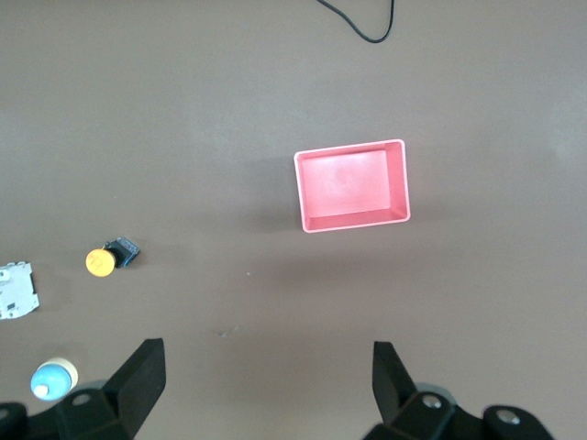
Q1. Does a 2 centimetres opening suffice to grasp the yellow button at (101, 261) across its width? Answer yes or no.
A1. no

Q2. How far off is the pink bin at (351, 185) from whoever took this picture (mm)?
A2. Roughly 535 millimetres.

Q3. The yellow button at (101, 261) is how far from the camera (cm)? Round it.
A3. Close to 48 centimetres.

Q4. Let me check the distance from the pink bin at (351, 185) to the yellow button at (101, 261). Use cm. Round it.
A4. Roughly 37 centimetres.

